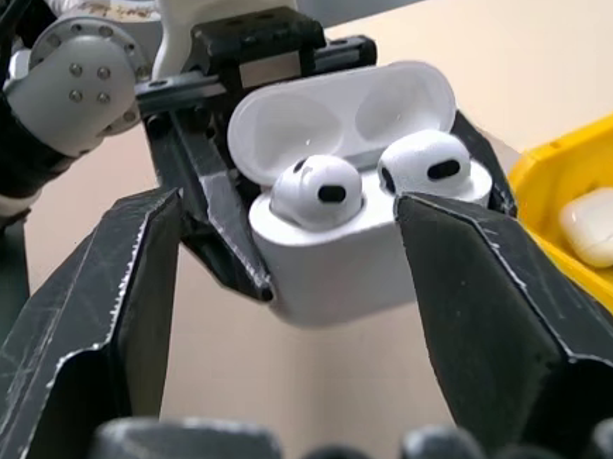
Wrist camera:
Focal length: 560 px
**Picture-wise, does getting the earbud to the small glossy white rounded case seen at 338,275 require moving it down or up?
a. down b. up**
a. down

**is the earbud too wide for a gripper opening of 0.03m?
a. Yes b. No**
b. No

